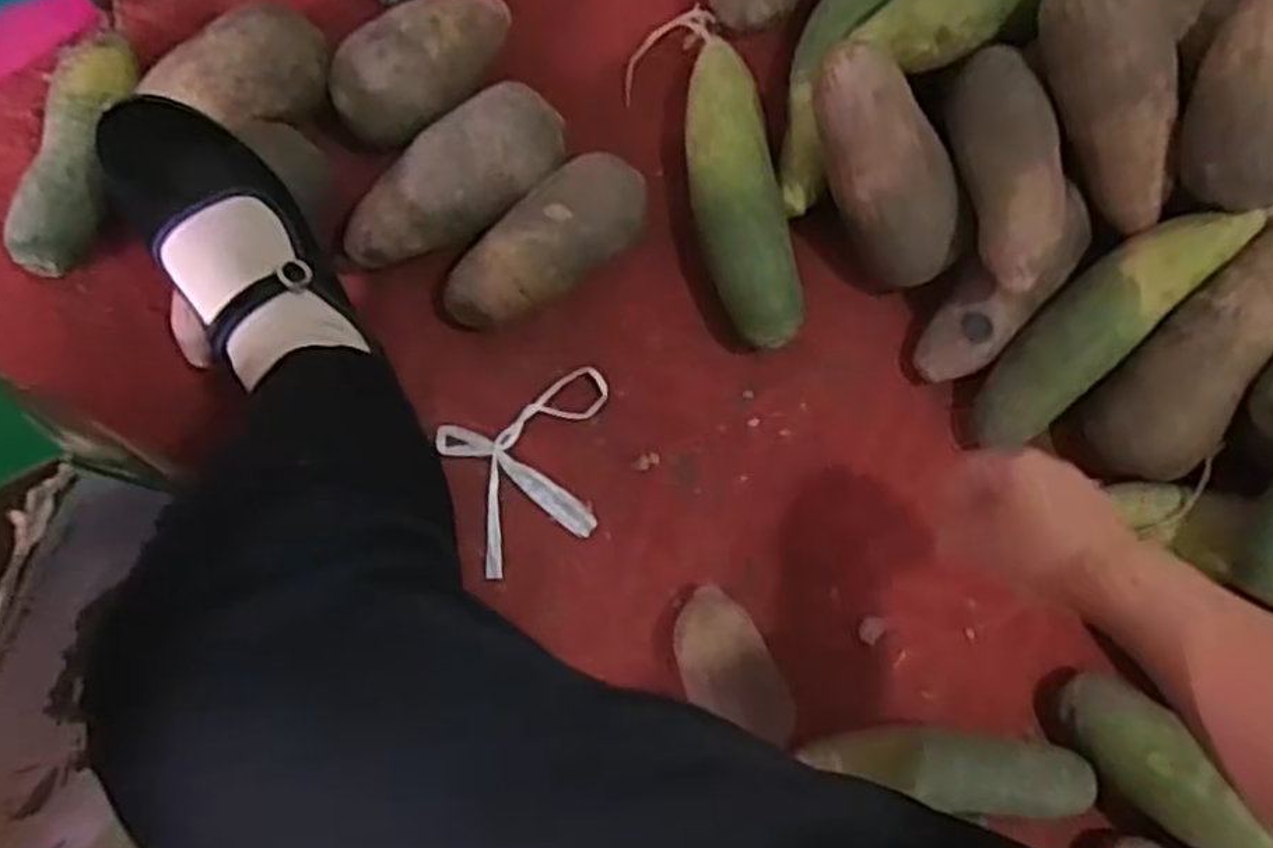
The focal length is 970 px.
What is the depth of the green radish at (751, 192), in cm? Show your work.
Endpoints: (702, 45), (773, 349)
True size ≈ 21.4 cm
Apparent size = √((773 - 702)² + (349 - 45)²) = 312 px
Depth = focal length × true size / apparent size = 970 × 21.4 / 312 = 66.5 cm
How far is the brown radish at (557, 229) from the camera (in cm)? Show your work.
Endpoints: (451, 321), (639, 171)
True size ≈ 16.1 cm
Apparent size = √((639 - 451)² + (321 - 171)²) = 241 px
Depth = focal length × true size / apparent size = 970 × 16.1 / 241 = 64.8 cm
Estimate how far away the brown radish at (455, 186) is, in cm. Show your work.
Endpoints: (356, 266), (545, 100)
True size ≈ 16.9 cm
Apparent size = √((545 - 356)² + (266 - 100)²) = 252 px
Depth = focal length × true size / apparent size = 970 × 16.9 / 252 = 65.1 cm
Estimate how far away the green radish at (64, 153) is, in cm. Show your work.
Endpoints: (114, 29), (35, 276)
True size ≈ 17.8 cm
Apparent size = √((114 - 35)² + (276 - 29)²) = 259 px
Depth = focal length × true size / apparent size = 970 × 17.8 / 259 = 66.7 cm
